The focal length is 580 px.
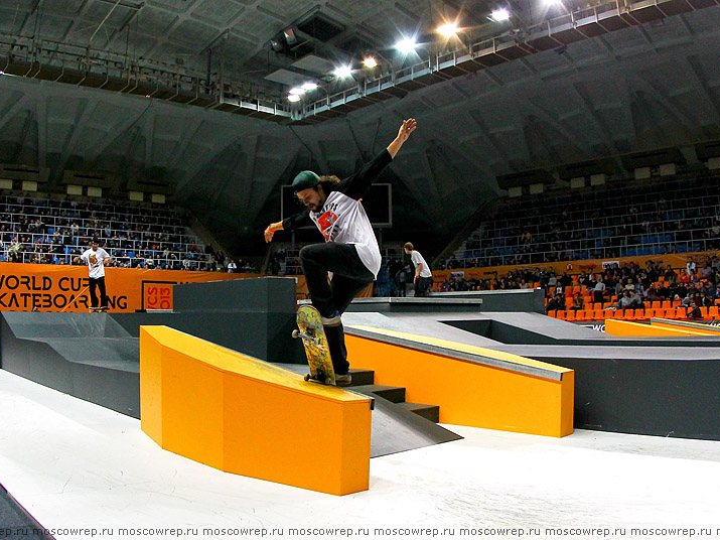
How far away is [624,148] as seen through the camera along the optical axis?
73.0ft

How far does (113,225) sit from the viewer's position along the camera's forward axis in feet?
78.7

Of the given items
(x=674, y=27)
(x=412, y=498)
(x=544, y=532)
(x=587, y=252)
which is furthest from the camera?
(x=587, y=252)

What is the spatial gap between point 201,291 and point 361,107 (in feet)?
51.7

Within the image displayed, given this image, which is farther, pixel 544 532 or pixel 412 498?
pixel 412 498

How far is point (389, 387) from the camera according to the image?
5.24 m

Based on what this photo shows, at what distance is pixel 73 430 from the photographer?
446cm

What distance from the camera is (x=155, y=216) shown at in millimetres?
25635

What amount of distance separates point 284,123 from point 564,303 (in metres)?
12.8

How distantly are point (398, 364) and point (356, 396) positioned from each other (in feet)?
7.59

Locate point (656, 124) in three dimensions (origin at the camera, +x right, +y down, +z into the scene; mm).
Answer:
(10579, -5204, 20991)

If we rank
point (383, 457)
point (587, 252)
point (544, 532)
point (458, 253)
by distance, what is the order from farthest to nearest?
point (458, 253), point (587, 252), point (383, 457), point (544, 532)

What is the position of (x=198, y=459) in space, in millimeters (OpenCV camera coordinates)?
(-996, 1172, 3557)

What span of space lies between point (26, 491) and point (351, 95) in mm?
20308

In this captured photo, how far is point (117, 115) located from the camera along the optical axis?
22144 mm

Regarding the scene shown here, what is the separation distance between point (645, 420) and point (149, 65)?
71.3 feet

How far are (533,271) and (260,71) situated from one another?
1292cm

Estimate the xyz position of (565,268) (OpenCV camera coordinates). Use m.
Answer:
(7.48, -0.05, 21.31)

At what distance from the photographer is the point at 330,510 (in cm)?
265

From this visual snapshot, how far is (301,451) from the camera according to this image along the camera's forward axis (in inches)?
120

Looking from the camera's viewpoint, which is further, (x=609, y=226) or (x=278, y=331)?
(x=609, y=226)

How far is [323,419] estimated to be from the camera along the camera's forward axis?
2.99 m
